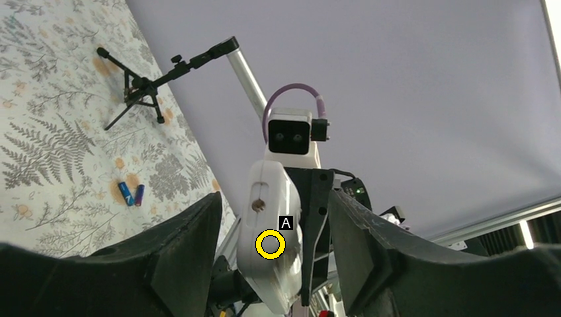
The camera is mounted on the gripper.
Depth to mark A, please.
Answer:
4.3 in
